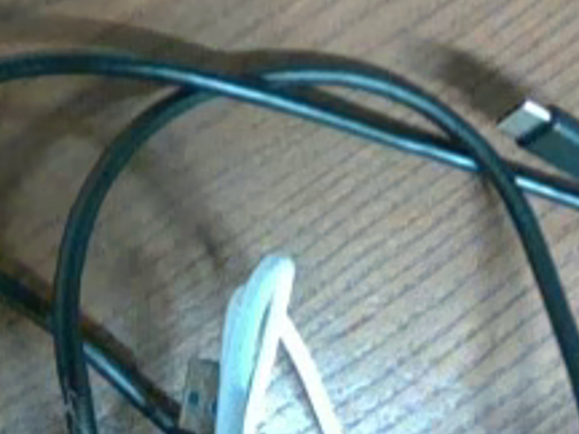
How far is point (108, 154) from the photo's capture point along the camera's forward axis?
0.164m

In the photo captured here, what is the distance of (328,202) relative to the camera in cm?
17.8

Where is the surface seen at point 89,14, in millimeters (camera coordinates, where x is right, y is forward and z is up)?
(-39, 166, 40)

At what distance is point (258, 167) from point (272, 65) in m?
0.021

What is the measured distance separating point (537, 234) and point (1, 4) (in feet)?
0.385

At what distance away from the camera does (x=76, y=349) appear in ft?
0.526

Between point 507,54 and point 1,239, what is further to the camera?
point 507,54

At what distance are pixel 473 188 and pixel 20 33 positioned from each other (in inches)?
3.83

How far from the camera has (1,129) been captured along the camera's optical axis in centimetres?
16.1

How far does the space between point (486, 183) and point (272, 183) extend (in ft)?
0.152

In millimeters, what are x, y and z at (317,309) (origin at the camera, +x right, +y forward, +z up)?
(5, 176, -18)

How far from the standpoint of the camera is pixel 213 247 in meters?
0.171

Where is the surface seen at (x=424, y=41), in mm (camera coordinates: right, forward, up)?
(28, 184, 37)

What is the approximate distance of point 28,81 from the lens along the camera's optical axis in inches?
6.41

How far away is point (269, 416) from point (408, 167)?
5.8cm

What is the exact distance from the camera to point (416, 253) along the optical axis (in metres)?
0.182

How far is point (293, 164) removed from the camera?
0.176 metres

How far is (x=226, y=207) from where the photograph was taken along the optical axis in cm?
17.2

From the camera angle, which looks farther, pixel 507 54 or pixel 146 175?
pixel 507 54
